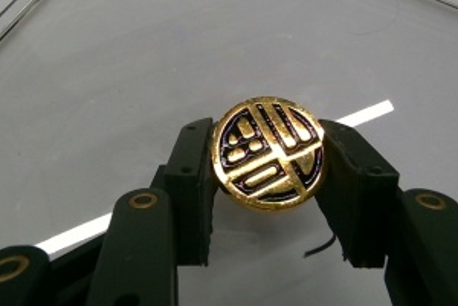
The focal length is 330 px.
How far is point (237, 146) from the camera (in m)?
0.093
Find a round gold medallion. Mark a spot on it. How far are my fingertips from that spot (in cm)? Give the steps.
Where the fingertips would meet: pixel (265, 150), depth: about 11.4 cm
Round gold medallion: pixel (267, 152), depth: about 9.2 cm
Ahead = object depth - fingertip depth = 9.2 - 11.4 = -2.2 cm
Right of the fingertips: about -0.1 cm
Down from the fingertips: about -0.1 cm
Total distance = sqrt(ahead^2 + right^2 + down^2) = sqrt((-2.2)^2 + (-0.1)^2 + (-0.1)^2) = 2.2 cm
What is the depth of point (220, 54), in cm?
14.8
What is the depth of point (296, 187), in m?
0.088
